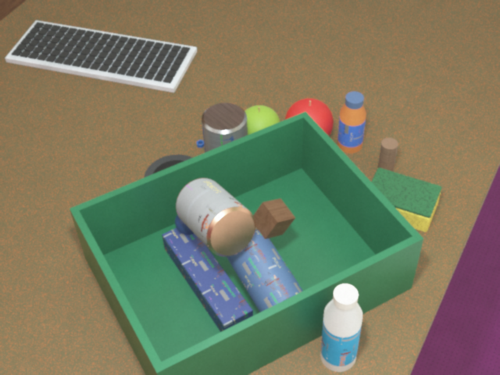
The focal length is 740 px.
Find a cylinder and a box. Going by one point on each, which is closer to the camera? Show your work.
Cylinder: pixel (387, 154), depth ≈ 121.9 cm
Box: pixel (207, 280), depth ≈ 107.3 cm
Comparison: 107.3 < 121.9
Closer: box
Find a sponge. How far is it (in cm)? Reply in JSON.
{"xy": [409, 196], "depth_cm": 116.9}
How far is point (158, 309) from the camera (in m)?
1.085
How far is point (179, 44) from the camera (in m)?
1.513
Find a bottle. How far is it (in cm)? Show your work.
Location: (351, 123)
Edges: (339, 121), (364, 123)
Apparent span = √((364 - 339)² + (123 - 121)²) = 25 px
True span ≈ 4.2 cm
Depth = focal length · true span / apparent span = 740 · 4.2 / 25 = 124.3 cm
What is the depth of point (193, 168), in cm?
112.8
